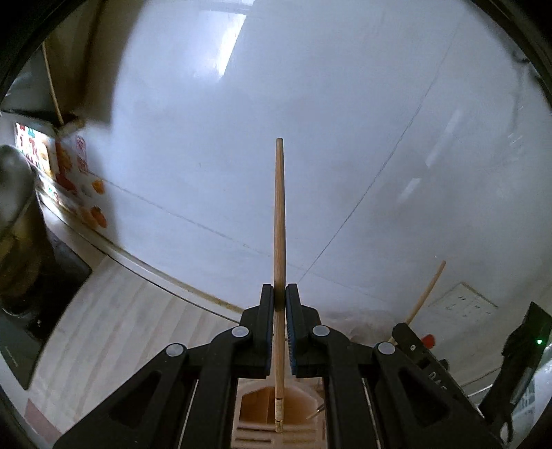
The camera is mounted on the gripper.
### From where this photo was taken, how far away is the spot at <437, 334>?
approximately 40 cm

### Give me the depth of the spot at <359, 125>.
approximately 18 cm

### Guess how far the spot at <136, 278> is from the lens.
approximately 42 cm

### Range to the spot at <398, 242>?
approximately 25 cm

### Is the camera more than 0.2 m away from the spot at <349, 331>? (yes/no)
yes

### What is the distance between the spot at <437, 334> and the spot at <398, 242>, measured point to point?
approximately 40 cm

